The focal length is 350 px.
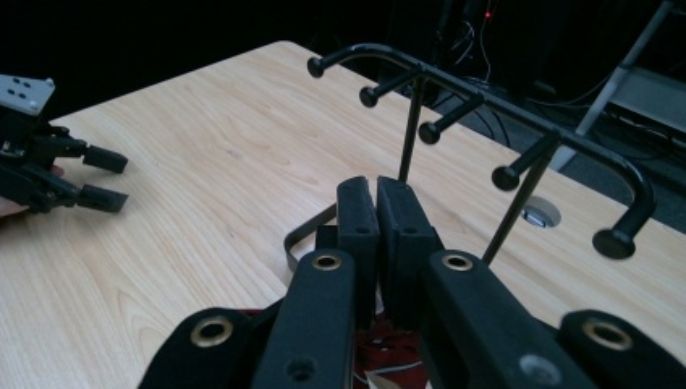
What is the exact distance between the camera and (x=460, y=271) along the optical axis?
68 mm

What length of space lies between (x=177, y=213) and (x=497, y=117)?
159.8cm

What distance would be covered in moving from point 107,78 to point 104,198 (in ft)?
2.62

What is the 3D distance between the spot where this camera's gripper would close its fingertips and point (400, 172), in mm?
181

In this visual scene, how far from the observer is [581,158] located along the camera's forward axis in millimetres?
1468

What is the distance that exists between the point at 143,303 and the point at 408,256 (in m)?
0.31

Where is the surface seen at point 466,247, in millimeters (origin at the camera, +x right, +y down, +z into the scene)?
(127, 54, 358)

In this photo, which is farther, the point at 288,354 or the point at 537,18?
the point at 537,18

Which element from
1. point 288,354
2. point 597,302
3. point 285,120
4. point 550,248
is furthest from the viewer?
point 285,120

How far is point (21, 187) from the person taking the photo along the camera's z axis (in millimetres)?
302

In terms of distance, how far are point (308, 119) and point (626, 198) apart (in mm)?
1386

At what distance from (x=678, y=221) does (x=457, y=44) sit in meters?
1.15

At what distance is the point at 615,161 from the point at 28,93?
428 millimetres

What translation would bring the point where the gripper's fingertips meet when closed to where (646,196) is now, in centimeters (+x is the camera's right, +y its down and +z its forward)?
(11.9, -0.5, 3.4)

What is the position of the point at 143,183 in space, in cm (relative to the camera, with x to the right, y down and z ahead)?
(-23.1, -1.2, 40.6)

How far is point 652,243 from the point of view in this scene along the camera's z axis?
0.37m

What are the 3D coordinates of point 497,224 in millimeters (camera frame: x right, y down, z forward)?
(169, 33, 382)

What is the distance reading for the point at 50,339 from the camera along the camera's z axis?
28.1 centimetres

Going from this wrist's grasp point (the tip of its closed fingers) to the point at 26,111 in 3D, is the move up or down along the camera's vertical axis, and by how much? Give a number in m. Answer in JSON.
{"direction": "up", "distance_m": 0.075}

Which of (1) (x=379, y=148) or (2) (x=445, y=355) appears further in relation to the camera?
(1) (x=379, y=148)

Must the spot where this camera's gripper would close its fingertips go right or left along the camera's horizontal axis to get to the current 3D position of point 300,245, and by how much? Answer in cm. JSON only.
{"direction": "left", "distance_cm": 5.0}

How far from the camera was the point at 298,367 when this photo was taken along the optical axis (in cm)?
4.9

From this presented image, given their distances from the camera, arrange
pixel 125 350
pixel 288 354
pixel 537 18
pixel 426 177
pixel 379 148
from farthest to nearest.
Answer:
1. pixel 537 18
2. pixel 379 148
3. pixel 426 177
4. pixel 125 350
5. pixel 288 354

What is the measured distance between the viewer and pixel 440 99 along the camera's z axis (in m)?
1.73

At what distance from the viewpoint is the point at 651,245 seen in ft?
1.21

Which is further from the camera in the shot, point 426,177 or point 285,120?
point 285,120

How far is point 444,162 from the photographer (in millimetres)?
450
